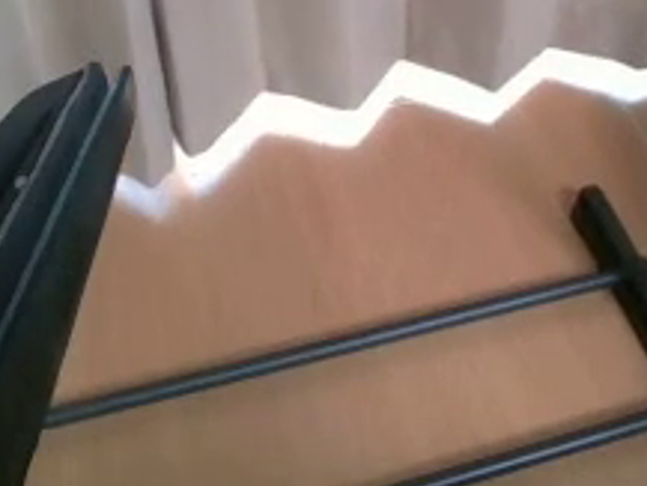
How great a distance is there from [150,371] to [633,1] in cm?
72.2

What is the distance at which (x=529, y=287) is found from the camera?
3.377 feet

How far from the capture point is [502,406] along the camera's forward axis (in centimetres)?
95.9

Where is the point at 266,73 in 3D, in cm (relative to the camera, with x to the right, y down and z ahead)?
(-6.4, -20.0, 112.2)

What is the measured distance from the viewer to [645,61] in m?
1.235

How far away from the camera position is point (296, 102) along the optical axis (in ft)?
3.793

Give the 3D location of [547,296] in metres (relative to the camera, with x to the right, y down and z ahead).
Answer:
(0.237, 0.054, 1.020)

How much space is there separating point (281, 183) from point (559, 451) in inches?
17.59

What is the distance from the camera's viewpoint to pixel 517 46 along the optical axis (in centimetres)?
114.7

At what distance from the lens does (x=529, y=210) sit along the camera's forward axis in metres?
1.116

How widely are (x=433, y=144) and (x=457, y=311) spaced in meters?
0.261

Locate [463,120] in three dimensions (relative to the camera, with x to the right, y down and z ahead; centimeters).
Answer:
(17.9, -15.7, 121.4)

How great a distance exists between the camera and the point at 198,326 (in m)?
1.029

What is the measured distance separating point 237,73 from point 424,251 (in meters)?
0.288

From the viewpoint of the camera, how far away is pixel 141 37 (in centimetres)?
95.7

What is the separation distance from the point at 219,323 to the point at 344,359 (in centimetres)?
13.6

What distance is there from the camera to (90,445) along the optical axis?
94.9 cm

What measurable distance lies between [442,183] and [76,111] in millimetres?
971
